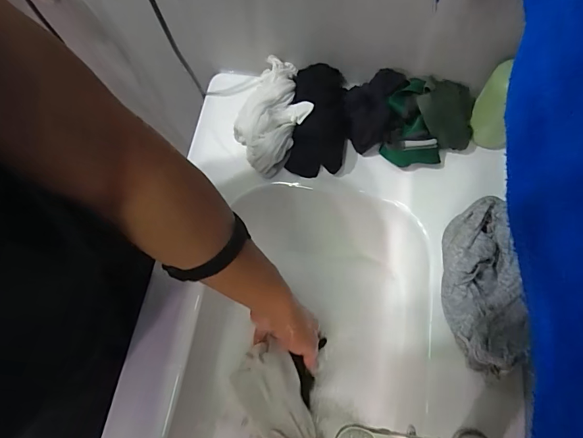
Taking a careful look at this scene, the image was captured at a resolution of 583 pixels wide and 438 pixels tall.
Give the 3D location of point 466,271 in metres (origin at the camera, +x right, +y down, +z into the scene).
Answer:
(0.214, 0.063, 0.462)

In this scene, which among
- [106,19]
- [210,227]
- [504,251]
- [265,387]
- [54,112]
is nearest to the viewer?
[54,112]

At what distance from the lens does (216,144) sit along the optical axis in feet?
2.361

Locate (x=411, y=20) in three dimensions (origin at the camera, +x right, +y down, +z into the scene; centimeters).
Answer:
(16.3, -27.0, 50.8)

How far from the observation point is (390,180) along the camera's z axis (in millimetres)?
588

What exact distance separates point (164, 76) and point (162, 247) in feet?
1.441

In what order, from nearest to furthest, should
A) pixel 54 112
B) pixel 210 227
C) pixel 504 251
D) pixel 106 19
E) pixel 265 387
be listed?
pixel 54 112
pixel 210 227
pixel 504 251
pixel 265 387
pixel 106 19

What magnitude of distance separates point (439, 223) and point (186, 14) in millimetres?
481

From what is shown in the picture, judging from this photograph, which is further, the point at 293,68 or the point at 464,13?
the point at 293,68

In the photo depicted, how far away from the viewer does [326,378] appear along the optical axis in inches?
22.85

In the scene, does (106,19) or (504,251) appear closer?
(504,251)

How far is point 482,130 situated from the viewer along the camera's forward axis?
0.561m

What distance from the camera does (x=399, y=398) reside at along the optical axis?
1.770 ft

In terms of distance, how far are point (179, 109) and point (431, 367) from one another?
0.638 meters

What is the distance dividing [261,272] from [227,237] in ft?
0.253

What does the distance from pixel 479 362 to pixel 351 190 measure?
286 mm

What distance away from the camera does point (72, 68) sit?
0.300m

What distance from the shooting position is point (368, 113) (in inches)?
22.08

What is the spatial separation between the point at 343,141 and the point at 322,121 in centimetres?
4.3

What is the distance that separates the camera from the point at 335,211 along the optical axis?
23.62 inches

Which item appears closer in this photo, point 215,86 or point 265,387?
point 265,387

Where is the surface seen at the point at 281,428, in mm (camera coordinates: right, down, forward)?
(-12, 287, 557)

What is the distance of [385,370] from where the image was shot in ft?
1.825
